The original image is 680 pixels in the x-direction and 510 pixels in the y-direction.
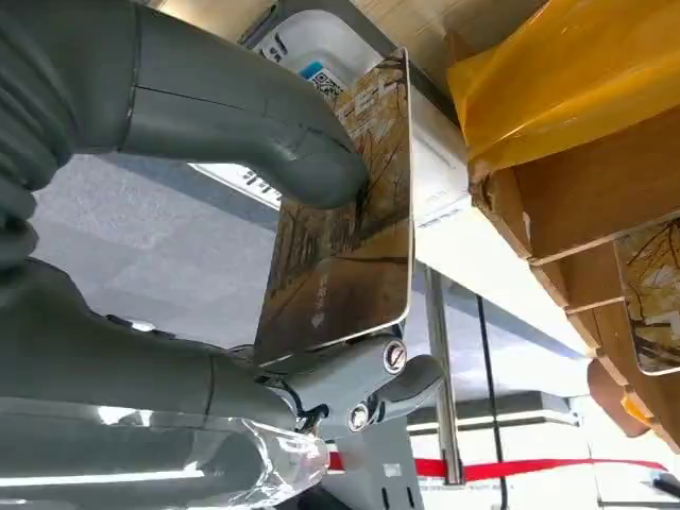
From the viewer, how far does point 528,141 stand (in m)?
0.12

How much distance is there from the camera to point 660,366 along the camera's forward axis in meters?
0.09

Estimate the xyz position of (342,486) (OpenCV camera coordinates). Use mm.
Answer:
(7, 596, 1176)

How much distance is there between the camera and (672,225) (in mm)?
119

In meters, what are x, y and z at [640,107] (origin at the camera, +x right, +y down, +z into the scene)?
(0.074, -0.036, 0.111)

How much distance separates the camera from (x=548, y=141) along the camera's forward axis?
0.397 ft

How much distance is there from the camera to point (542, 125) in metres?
0.12

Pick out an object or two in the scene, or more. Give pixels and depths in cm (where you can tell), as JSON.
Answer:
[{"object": "box", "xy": [641, 139], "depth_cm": 12.9}, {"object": "sensor", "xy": [322, 44]}, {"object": "brown tree-patterned card", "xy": [343, 235]}]

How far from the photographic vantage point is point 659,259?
11.2 centimetres

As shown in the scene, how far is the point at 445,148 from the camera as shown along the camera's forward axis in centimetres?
17.7

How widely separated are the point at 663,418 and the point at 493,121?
0.509 feet

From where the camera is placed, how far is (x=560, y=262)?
16.1 centimetres

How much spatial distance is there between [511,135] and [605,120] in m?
0.02
